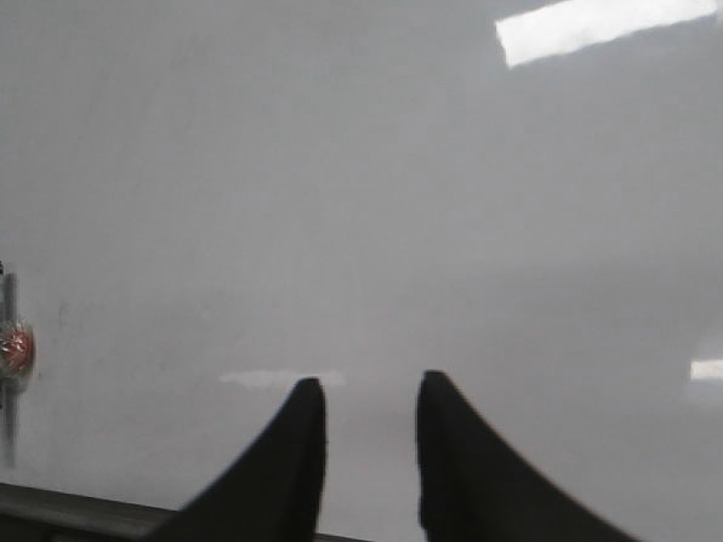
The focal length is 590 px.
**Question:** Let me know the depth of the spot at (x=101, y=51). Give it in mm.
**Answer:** 442 mm

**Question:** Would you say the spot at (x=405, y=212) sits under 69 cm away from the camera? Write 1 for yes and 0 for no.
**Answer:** 1

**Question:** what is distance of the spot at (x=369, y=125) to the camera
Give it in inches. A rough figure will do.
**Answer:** 14 in

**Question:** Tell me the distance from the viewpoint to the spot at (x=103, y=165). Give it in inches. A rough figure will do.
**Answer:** 17 in

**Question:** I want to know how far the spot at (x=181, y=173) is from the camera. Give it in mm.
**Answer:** 401 mm

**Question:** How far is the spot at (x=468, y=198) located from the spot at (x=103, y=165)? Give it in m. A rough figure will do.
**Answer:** 0.27 m

